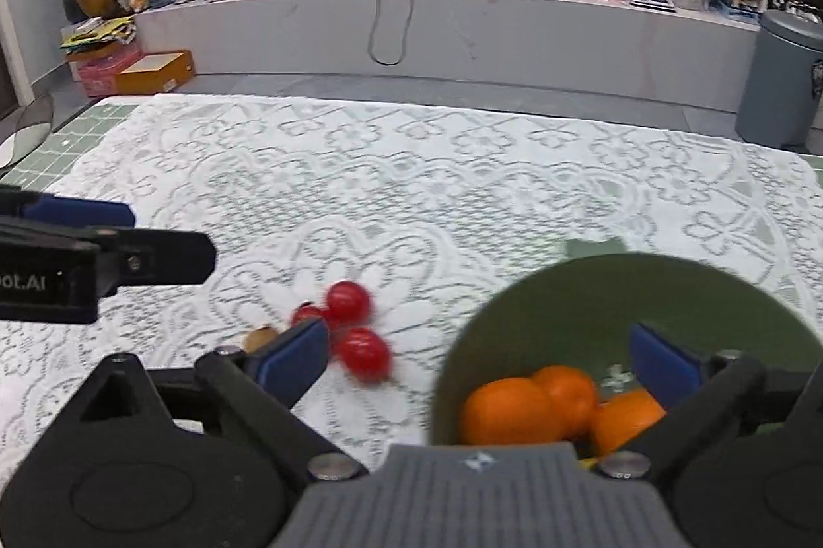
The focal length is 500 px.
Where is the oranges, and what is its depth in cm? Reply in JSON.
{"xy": [535, 406], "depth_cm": 19.9}
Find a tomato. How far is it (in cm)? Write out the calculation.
Position in the image: (349, 301)
Opposite edges: (325, 305), (370, 300)
Size in the image = √((370 - 325)² + (305 - 300)²) = 45 px
Real size ≈ 2.9 cm
Depth = focal length × real size / size in the image = 500 × 2.9 / 45 = 32.2 cm
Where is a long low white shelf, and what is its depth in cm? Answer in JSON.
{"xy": [489, 26], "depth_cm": 147.8}
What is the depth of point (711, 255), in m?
0.36
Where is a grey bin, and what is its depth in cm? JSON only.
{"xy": [786, 79], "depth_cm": 116.8}
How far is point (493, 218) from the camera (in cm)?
40.0
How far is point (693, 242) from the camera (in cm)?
37.7
